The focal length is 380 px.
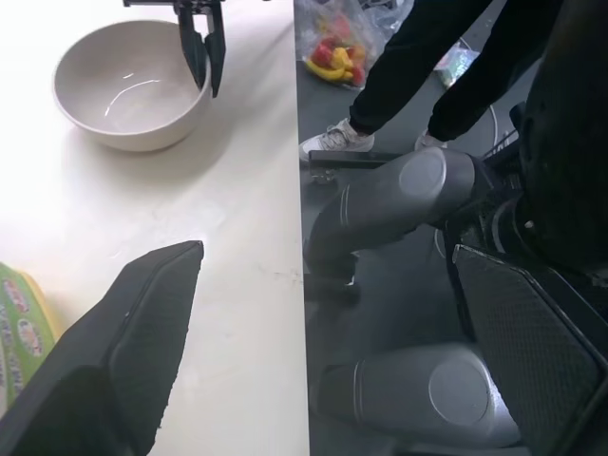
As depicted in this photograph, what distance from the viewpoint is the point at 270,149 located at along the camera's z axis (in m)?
0.337

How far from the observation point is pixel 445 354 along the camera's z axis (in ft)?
1.165

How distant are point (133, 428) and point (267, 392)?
199mm

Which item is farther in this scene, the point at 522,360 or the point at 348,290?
the point at 348,290

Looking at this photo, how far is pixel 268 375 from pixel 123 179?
201 millimetres

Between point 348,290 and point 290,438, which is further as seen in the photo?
point 348,290

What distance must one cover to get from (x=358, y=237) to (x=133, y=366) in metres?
0.454

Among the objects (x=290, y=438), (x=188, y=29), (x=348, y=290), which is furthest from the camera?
(x=348, y=290)

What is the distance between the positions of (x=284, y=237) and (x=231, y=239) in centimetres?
4.2

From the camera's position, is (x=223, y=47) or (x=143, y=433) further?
(x=223, y=47)

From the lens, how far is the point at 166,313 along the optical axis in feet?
0.247

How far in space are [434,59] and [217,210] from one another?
73.3 centimetres

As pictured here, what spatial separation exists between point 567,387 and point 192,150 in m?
0.320

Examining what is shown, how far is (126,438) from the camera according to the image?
0.205 ft

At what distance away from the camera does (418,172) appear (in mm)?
418

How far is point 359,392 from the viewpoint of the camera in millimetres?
436

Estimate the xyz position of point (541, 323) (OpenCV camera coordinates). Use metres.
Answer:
(0.044, 0.017, 0.068)

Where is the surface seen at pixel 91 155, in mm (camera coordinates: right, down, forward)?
(-183, -65, 323)

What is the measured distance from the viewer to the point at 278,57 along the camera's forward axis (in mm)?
390

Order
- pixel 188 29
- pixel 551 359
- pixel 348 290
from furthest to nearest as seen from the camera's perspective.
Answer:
pixel 348 290 > pixel 188 29 > pixel 551 359

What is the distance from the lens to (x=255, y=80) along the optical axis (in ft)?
1.222

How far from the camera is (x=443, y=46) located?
803 mm

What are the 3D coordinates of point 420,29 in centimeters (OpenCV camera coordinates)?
(25.0, -42.6, 78.9)
